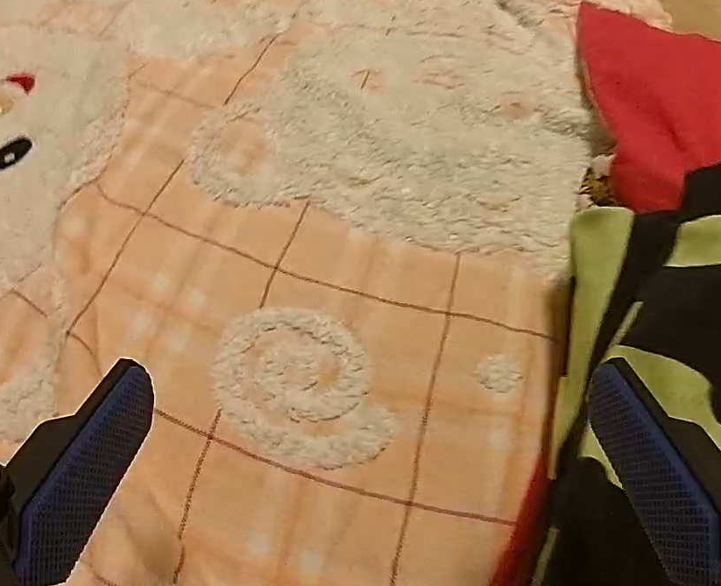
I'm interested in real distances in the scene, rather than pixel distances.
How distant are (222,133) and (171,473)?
18.1 centimetres

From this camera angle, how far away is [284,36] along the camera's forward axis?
1.095ft

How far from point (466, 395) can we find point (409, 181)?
0.370 ft

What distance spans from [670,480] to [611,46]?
330 millimetres

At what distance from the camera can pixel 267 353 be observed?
0.683ft

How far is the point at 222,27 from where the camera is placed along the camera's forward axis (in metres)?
0.340

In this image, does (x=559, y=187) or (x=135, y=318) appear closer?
(x=135, y=318)

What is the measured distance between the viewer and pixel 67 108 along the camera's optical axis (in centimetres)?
28.9

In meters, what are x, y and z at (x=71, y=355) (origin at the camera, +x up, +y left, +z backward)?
(-0.029, 0.119, -0.200)

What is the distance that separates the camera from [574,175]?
264 millimetres

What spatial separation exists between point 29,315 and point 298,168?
150 mm

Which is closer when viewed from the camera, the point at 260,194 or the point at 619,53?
the point at 260,194

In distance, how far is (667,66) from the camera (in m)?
0.297

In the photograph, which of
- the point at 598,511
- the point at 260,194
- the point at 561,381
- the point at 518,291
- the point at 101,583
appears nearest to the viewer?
the point at 598,511

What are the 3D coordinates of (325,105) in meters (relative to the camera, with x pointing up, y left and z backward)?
(0.106, 0.020, -0.292)

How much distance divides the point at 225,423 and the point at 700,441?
0.158 metres

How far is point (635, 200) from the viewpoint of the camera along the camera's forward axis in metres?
0.231

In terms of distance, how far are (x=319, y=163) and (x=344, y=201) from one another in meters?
0.029

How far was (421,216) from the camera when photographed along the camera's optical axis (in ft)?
0.815

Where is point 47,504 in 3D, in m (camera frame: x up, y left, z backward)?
(-0.034, 0.047, -0.068)

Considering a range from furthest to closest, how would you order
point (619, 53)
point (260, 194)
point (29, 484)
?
point (619, 53)
point (260, 194)
point (29, 484)

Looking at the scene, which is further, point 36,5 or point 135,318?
point 36,5

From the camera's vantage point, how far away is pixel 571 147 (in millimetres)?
276
